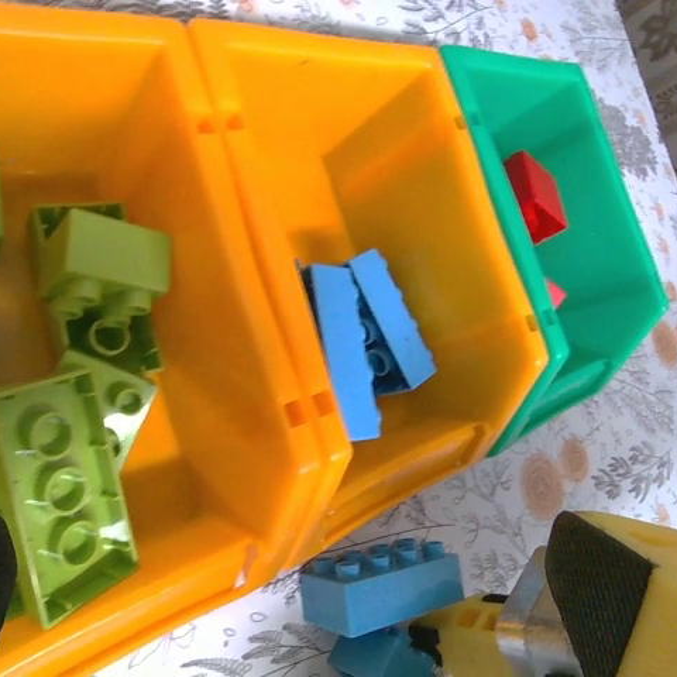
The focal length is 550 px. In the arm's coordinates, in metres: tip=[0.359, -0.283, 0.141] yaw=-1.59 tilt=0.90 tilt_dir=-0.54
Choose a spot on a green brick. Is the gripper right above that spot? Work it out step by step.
Green brick: pixel (61, 501)
Where the gripper would land: (128, 527)
Error right in the image ≈ -0.021 m
Error up in the image ≈ 0.007 m
Image right, in the arm's axes = (cos(yaw), sin(yaw)) = (cos(-1.59), sin(-1.59)) = (-0.019, -1.000)
Image up, in the arm's axes = (-sin(yaw), cos(yaw)) = (1.000, -0.019)
Move = error right · image right + error up · image up = -0.021 · (-0.019, -1.000) + 0.007 · (1.000, -0.019) = (0.007, 0.021) m
Target = tip + move = (0.359, -0.283) + (0.007, 0.021) = (0.366, -0.262) m
Distance to move = √(0.007² + 0.021²) = 0.022 m
Lined up (within 0.02 m)? 0.022 ≥ 0.02, so no
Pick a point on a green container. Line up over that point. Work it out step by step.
Green container: pixel (522, 105)
Where the gripper would land: (128, 527)
Error right in the image ≈ 0.198 m
Error up in the image ≈ 0.214 m
Image right, in the arm's axes = (cos(yaw), sin(yaw)) = (cos(-1.59), sin(-1.59)) = (-0.019, -1.000)
Image up, in the arm's axes = (-sin(yaw), cos(yaw)) = (1.000, -0.019)
Move = error right · image right + error up · image up = 0.198 · (-0.019, -1.000) + 0.214 · (1.000, -0.019) = (0.210, -0.202) m
Target = tip + move = (0.359, -0.283) + (0.210, -0.202) = (0.569, -0.485) m
Distance to move = √(0.210² + (-0.202)²) = 0.291 m
Already lined up (within 0.02 m)? 0.291 ≥ 0.02, so no
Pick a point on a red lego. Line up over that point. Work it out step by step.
Red lego: pixel (535, 186)
Where the gripper would land: (128, 527)
Error right in the image ≈ 0.196 m
Error up in the image ≈ 0.162 m
Image right, in the arm's axes = (cos(yaw), sin(yaw)) = (cos(-1.59), sin(-1.59)) = (-0.019, -1.000)
Image up, in the arm's axes = (-sin(yaw), cos(yaw)) = (1.000, -0.019)
Move = error right · image right + error up · image up = 0.196 · (-0.019, -1.000) + 0.162 · (1.000, -0.019) = (0.158, -0.199) m
Target = tip + move = (0.359, -0.283) + (0.158, -0.199) = (0.517, -0.482) m
Distance to move = √(0.158² + (-0.199)²) = 0.254 m
Already lined up (within 0.02 m)? 0.254 ≥ 0.02, so no
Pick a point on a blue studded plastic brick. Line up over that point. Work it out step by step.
Blue studded plastic brick: pixel (358, 593)
Where the gripper would land: (128, 527)
Error right in the image ≈ 0.093 m
Error up in the image ≈ -0.027 m
Image right, in the arm's axes = (cos(yaw), sin(yaw)) = (cos(-1.59), sin(-1.59)) = (-0.019, -1.000)
Image up, in the arm's axes = (-sin(yaw), cos(yaw)) = (1.000, -0.019)
Move = error right · image right + error up · image up = 0.093 · (-0.019, -1.000) + (-0.027) · (1.000, -0.019) = (-0.029, -0.092) m
Target = tip + move = (0.359, -0.283) + (-0.029, -0.092) = (0.330, -0.375) m
Distance to move = √((-0.029)² + (-0.092)²) = 0.096 m
Already lined up (within 0.02 m)? 0.096 ≥ 0.02, so no
